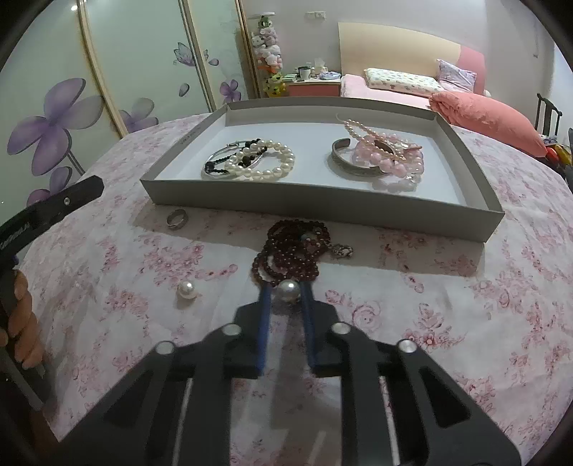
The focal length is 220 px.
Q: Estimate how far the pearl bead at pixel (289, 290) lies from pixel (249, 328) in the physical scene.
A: Around 41 millimetres, point to point.
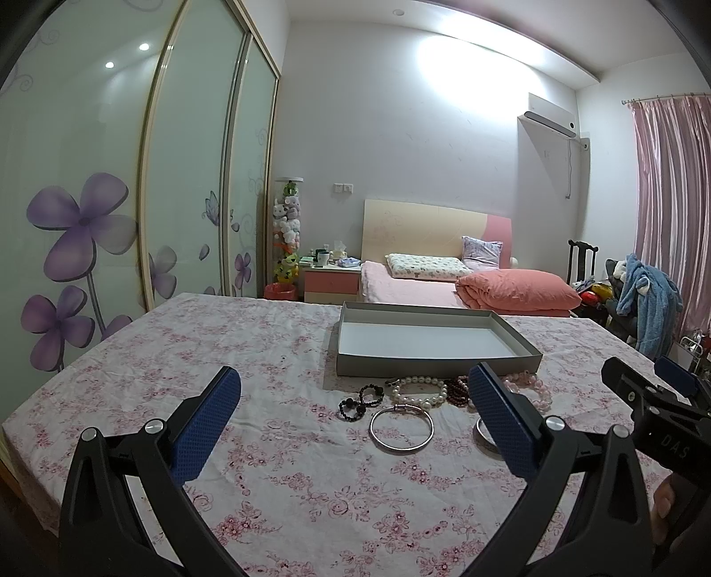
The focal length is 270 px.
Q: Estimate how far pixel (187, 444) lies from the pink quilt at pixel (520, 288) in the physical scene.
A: Around 1563 millimetres, point to point.
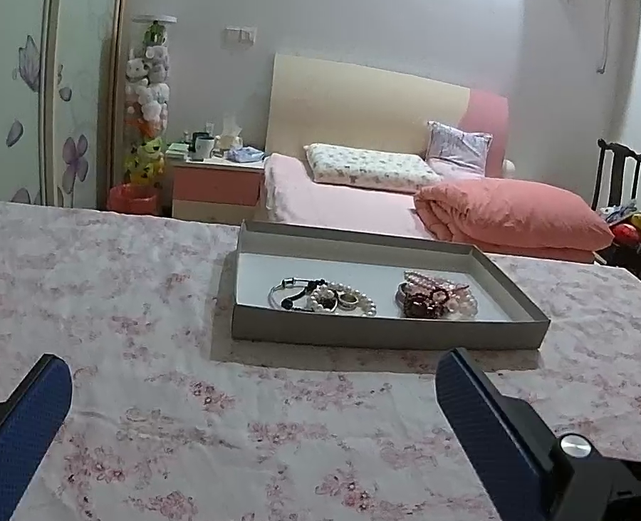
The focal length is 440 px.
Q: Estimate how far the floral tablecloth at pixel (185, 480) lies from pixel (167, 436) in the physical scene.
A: Around 37 millimetres, point to point.
